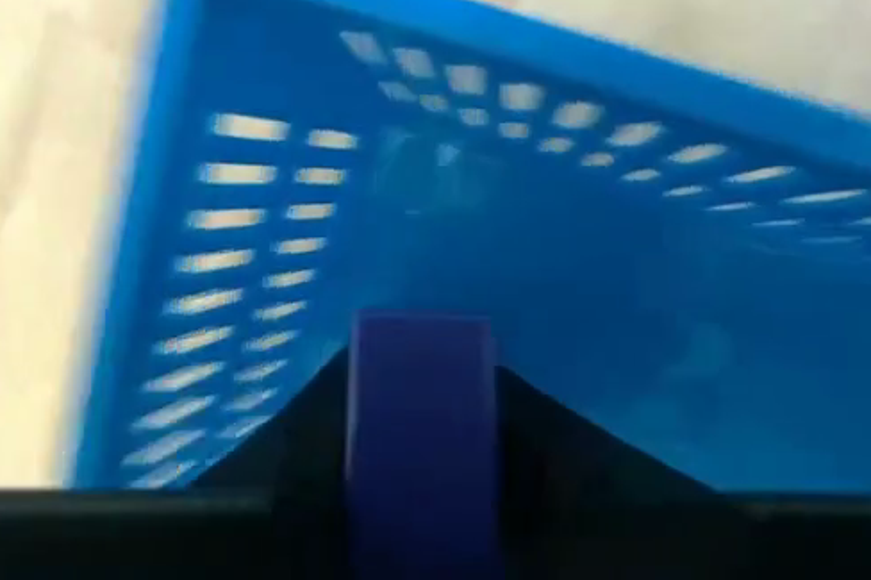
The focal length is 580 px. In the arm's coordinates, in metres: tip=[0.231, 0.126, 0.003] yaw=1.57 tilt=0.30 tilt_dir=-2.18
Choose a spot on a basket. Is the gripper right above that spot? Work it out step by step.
Basket: at (413, 152)
Spot straight below the gripper: (424, 328)
Offset right in the image ≈ -0.002 m
Offset up in the image ≈ 0.040 m
Image right, in the arm's axes = (cos(yaw), sin(yaw)) = (cos(1.57), sin(1.57)) = (0.001, 1.000)
Image up, in the arm's axes = (-sin(yaw), cos(yaw)) = (-1.000, 0.001)
Move = offset right * image right + offset up * image up = -0.002 * (0.001, 1.000) + 0.040 * (-1.000, 0.001) = (-0.040, -0.002) m
New position = tip + move = (0.231, 0.126) + (-0.040, -0.002) = (0.191, 0.124) m
Length of the move = sqrt((-0.040)^2 + (-0.002)^2) = 0.040 m
Lined up (within 0.02 m)? 0.040 >= 0.02, so no
